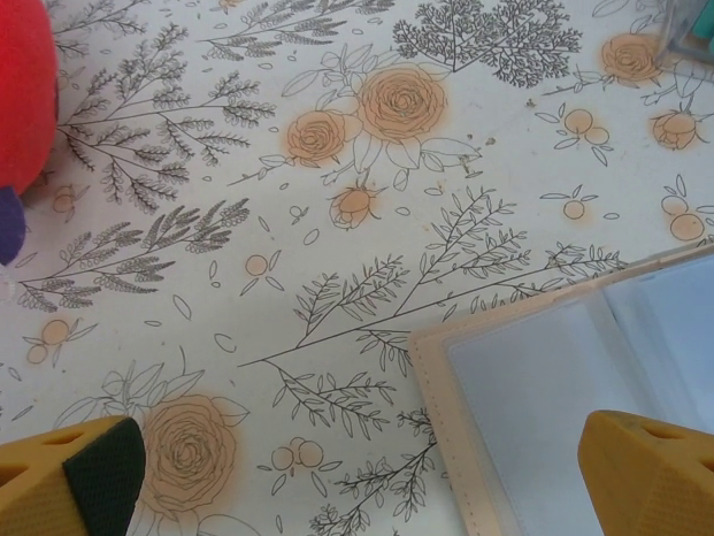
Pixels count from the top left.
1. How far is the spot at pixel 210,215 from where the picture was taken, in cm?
19.8
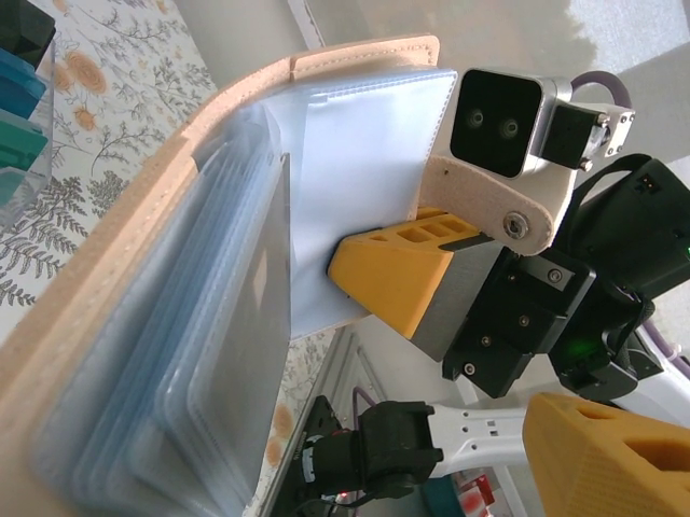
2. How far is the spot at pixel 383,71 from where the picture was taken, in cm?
11.3
